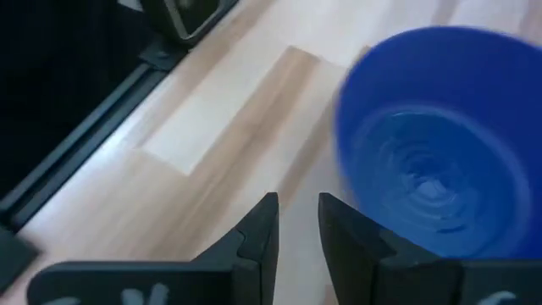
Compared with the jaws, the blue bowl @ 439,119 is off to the right.
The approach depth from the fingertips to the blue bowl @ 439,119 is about 56 mm.
